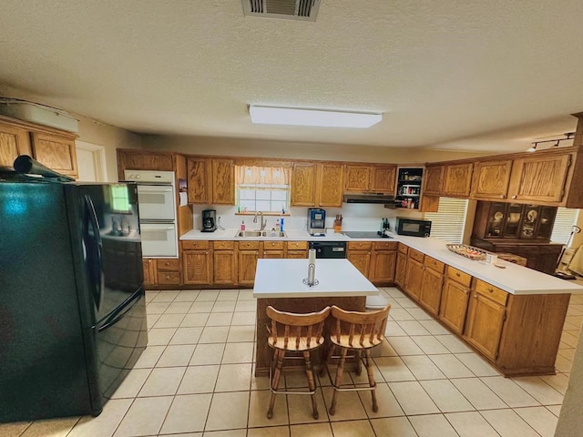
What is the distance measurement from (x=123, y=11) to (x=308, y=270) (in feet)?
6.99

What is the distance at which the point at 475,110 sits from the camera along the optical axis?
213 centimetres

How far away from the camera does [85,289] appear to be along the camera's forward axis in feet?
5.57

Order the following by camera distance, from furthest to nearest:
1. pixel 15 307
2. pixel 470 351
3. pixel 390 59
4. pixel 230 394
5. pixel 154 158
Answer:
1. pixel 154 158
2. pixel 470 351
3. pixel 230 394
4. pixel 15 307
5. pixel 390 59

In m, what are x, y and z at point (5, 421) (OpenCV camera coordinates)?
(-2.09, 1.49, 1.76)

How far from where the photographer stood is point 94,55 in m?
1.37

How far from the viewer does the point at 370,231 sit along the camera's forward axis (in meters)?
4.77

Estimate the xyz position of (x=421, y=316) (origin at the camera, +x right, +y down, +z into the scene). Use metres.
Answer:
(1.84, 1.38, 3.41)

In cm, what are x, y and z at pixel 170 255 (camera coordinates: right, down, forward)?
(-192, 59, 384)

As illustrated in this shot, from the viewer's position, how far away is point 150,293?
3.84 metres

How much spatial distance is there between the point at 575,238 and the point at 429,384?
5801 mm

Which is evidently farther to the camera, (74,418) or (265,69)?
(74,418)

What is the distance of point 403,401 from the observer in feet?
6.68

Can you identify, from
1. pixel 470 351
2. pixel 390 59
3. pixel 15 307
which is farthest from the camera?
pixel 470 351

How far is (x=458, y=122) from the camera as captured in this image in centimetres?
255

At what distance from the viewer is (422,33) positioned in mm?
1078

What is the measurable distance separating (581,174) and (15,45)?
4166mm

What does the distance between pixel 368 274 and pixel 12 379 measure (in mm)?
4170

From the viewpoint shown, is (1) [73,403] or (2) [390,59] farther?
(1) [73,403]

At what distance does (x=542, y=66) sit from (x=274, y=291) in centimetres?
221

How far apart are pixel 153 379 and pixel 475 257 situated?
3840 millimetres

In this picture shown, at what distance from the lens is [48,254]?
164 cm
